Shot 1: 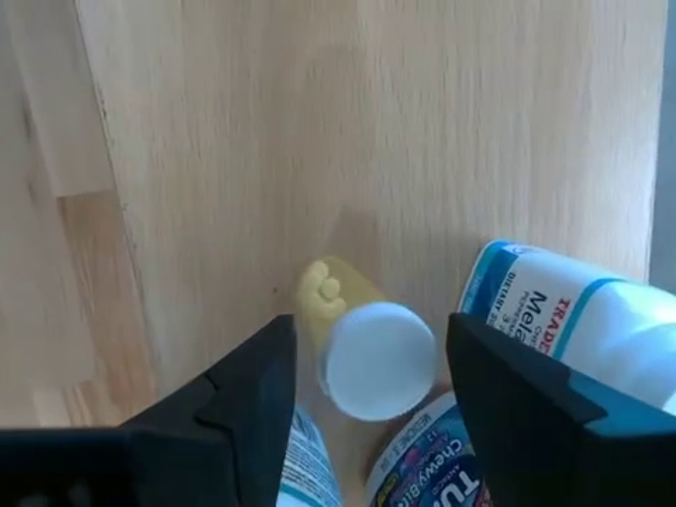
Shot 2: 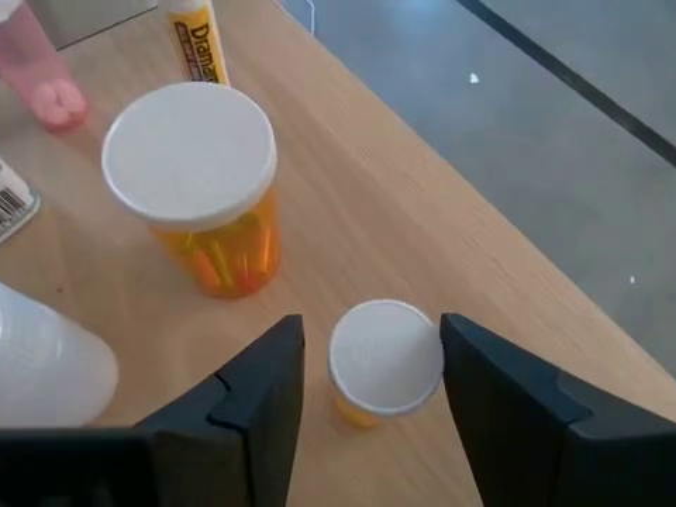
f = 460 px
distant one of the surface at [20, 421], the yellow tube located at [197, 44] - The yellow tube located at [197, 44].
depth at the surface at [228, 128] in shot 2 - 12.2cm.
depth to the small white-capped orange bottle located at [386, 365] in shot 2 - 10.0cm.
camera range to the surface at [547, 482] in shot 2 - 6.4cm.
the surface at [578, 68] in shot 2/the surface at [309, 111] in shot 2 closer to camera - The surface at [309, 111] in shot 2.
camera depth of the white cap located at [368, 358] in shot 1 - 9.8cm.
